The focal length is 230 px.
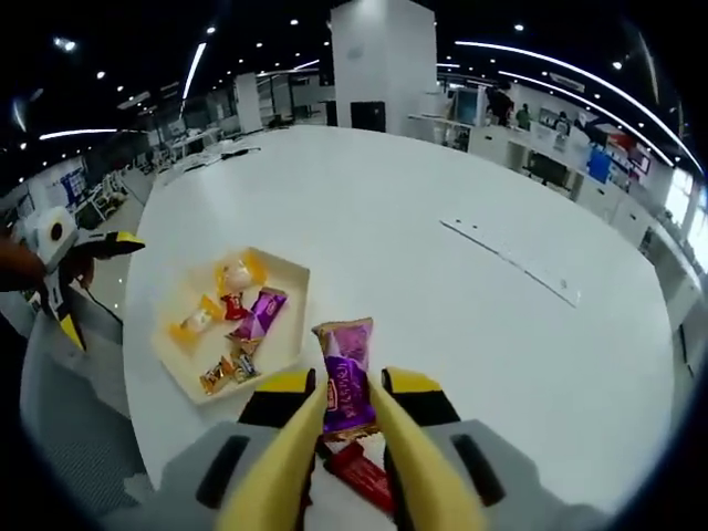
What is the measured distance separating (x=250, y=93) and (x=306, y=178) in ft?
19.881

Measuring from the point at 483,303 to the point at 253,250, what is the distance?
0.319 metres

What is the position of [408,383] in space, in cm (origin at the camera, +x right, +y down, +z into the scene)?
(2.5, 4.9, 8.9)

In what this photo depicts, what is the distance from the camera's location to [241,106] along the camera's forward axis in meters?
4.359

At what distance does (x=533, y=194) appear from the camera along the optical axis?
534 millimetres

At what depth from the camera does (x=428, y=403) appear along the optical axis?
7.3cm

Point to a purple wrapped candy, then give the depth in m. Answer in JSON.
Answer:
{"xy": [345, 371], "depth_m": 0.124}

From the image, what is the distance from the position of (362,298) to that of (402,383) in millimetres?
194

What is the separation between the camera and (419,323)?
25.1cm

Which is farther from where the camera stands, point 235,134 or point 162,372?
point 235,134

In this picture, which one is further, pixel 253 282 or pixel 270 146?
pixel 270 146

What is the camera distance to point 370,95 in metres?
2.339

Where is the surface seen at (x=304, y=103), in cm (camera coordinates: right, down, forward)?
(-120.9, -435.5, 497.0)

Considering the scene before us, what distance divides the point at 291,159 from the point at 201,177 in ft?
1.316

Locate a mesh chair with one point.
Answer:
[66,420]

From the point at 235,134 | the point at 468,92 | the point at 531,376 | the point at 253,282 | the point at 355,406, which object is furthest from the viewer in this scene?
the point at 235,134

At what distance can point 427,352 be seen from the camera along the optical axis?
0.224 metres

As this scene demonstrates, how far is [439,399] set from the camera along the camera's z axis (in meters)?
0.074

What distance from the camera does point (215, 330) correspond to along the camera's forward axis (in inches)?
9.56
